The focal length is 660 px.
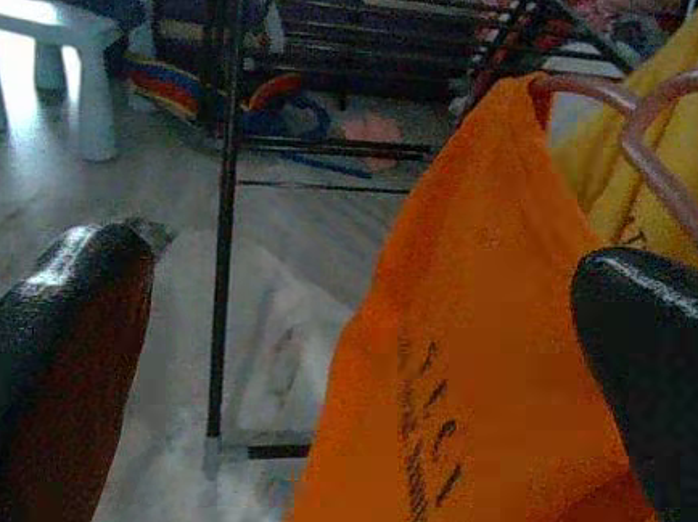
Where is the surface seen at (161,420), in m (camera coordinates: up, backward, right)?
(-0.213, -0.877, -0.252)

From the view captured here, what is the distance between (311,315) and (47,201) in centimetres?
51.3

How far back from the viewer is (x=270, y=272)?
3.632 feet

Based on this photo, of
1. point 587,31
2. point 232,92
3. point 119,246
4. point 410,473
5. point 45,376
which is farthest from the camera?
point 587,31

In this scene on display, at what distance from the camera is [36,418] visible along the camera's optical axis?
6.3 centimetres

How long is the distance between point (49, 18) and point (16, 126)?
266mm

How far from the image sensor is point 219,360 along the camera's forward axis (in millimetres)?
775

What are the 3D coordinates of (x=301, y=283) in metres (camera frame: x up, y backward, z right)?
(-0.038, -1.102, -0.081)

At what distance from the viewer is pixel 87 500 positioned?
77mm

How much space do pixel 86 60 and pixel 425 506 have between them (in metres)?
1.096

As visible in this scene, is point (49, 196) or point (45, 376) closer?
point (45, 376)

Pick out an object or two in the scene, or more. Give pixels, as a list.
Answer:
- orange shirt (481, 416)

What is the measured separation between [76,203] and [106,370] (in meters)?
1.154

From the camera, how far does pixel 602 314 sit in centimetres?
9.7

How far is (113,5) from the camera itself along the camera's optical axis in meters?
1.172

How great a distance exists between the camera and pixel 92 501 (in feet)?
0.264

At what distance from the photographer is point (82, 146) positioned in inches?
47.89

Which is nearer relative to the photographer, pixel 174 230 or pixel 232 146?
pixel 232 146
